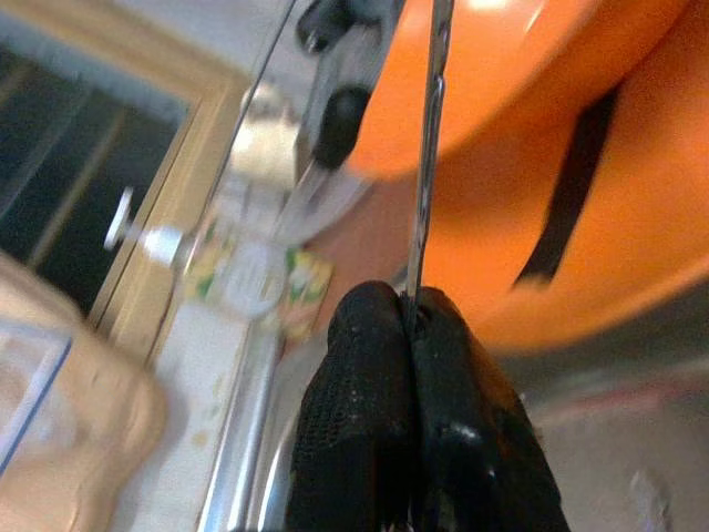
pixel (x=288, y=231) vs pixel (x=165, y=412) closest - pixel (x=165, y=412)
pixel (x=386, y=405) vs pixel (x=514, y=273) closest - pixel (x=386, y=405)
pixel (x=544, y=297) vs pixel (x=245, y=280) closest - pixel (x=544, y=297)
pixel (x=332, y=411) depth - 61 mm
Euclidean pixel (x=514, y=273)–pixel (x=544, y=297) - 23 mm
pixel (x=332, y=411) ↔ pixel (x=245, y=280) distance - 329 mm
pixel (x=386, y=405) ↔ pixel (x=165, y=412) distance - 418 mm
